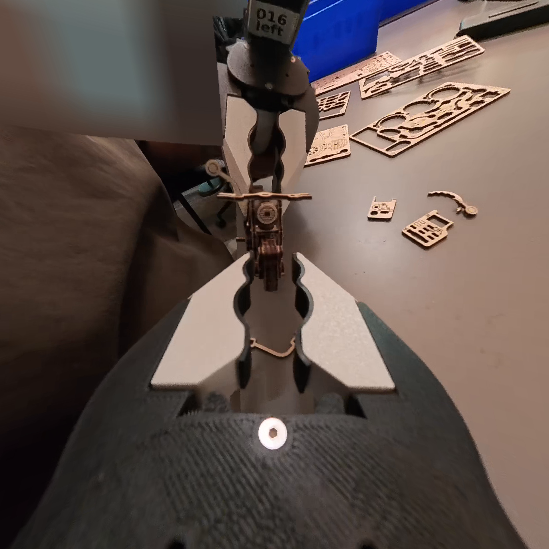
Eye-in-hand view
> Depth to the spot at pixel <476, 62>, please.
Somewhere near 34.7 cm.
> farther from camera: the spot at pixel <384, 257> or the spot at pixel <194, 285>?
The spot at pixel <194, 285> is deeper.
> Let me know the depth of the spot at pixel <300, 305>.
It's about 11.0 cm away.
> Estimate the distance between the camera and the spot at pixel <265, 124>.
The depth is 21.7 cm.
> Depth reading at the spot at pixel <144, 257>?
22.5 cm.
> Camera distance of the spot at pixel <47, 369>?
I'd estimate 12.3 cm.
